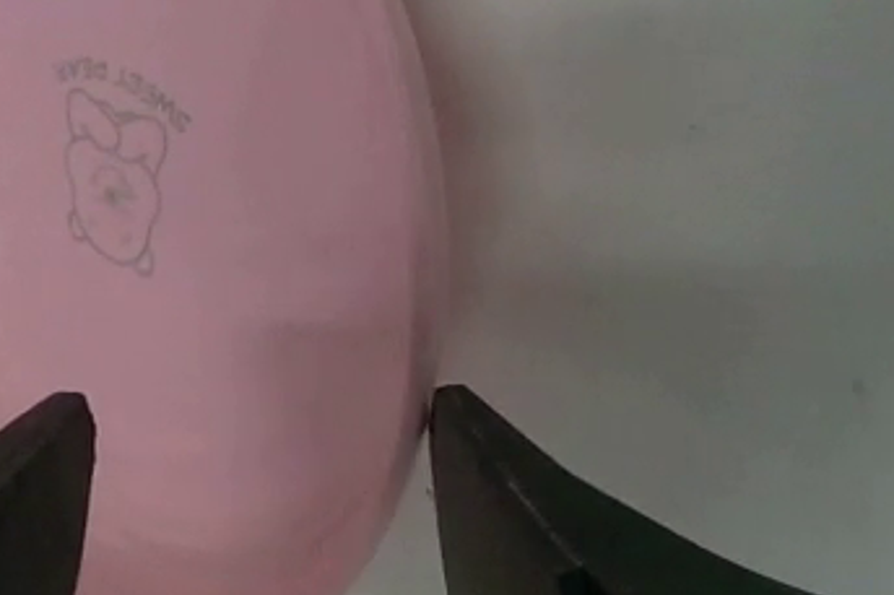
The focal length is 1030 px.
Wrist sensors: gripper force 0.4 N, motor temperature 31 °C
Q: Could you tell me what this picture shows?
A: A close view of a smooth pink object with a rounded edge, printed with a bear outline and the words "SWEET BEAR", on a pale surface with two dark gripper fingers at the bottom.
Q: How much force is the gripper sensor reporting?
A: The gripper force reading is 0.4 N.
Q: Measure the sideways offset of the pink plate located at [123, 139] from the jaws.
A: Approximately 0.030 metres to the left.
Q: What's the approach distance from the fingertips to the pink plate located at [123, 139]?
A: Looks like 0.077 metres.
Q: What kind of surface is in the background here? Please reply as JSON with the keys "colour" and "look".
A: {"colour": "pale grey or off-white", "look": "plain, with soft shadows and a few small specks"}
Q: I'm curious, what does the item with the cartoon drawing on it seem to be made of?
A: It seems to be made of smooth plastic.
